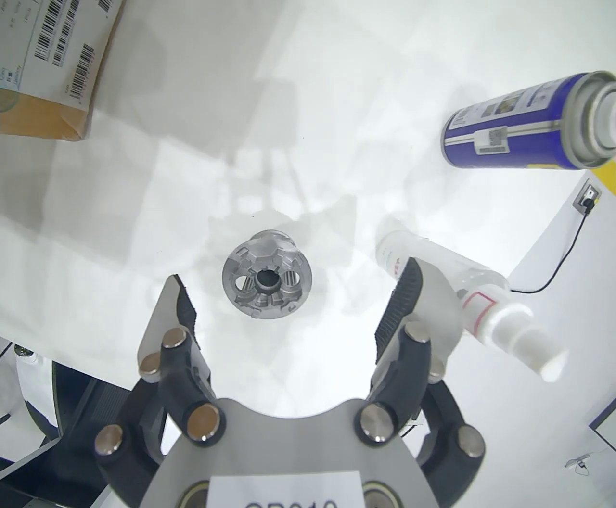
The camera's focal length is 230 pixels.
The straight-line distance between the point at (388,37) and the blue spray can at (524,127) is 4 inches.
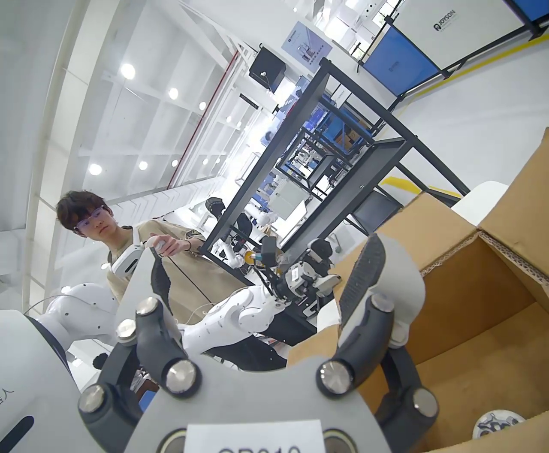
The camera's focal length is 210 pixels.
The straight-line distance between the point at (248,354) and the box at (472,300) is 33 inches.
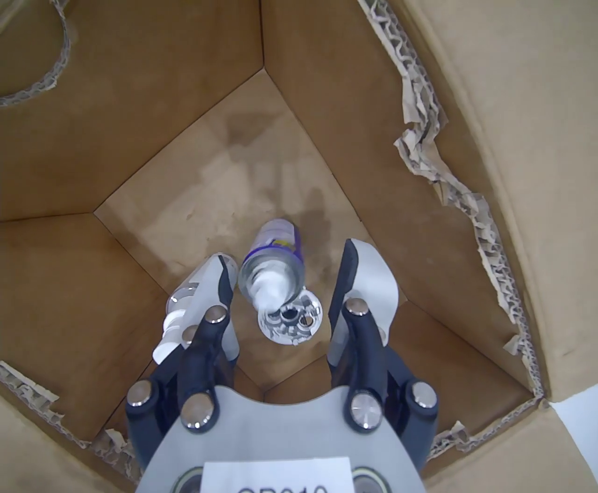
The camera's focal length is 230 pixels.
The straight-line distance between the point at (395,218) and the point at (221,468) is 6 inches.
